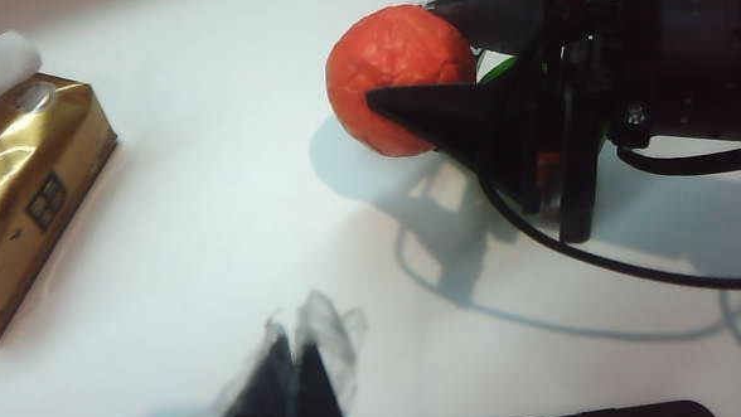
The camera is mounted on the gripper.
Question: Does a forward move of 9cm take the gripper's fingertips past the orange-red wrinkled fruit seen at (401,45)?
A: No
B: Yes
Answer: A

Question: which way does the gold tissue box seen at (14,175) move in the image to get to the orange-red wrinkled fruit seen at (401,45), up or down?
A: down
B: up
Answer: B

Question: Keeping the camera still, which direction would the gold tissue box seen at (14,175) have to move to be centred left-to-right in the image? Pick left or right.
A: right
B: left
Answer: A

